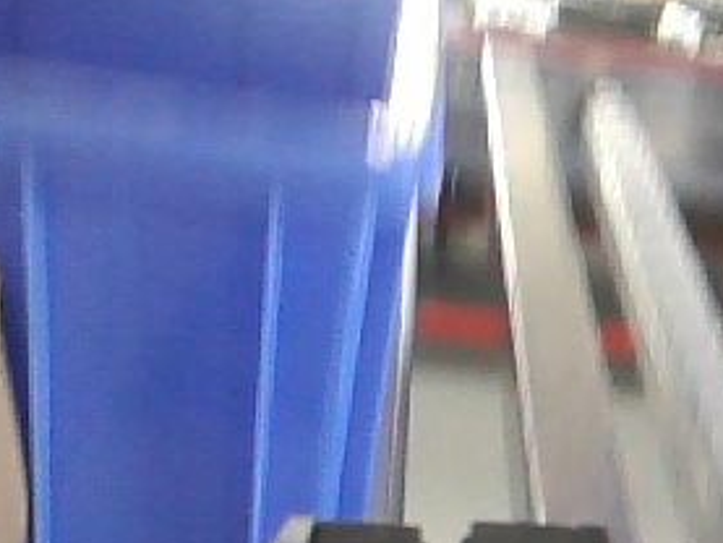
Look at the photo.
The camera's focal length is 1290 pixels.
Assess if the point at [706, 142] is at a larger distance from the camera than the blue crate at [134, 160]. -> yes
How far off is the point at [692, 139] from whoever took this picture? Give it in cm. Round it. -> Roughly 117 centimetres.
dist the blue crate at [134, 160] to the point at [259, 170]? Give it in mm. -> Close to 31 millimetres.
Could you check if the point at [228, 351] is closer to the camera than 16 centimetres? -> no
